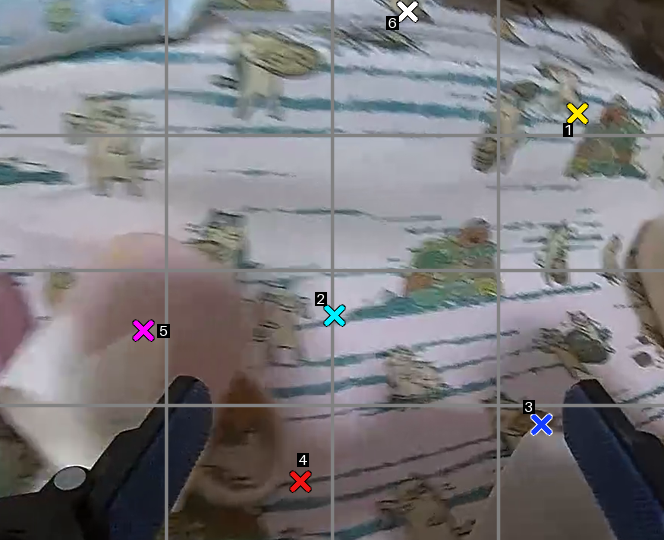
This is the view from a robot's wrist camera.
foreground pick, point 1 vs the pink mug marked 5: pink mug marked 5
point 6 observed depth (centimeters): 26
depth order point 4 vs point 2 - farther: point 2
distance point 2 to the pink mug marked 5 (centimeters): 14
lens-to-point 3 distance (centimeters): 23
